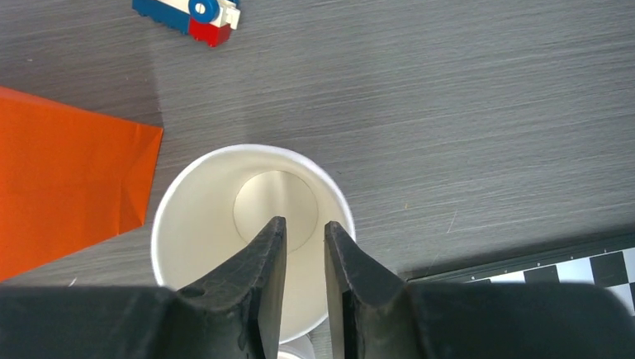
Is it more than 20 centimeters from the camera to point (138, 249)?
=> yes
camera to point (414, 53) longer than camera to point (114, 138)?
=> yes
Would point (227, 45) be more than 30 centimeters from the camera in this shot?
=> yes
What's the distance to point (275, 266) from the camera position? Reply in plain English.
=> I'd say 10.5 centimeters.
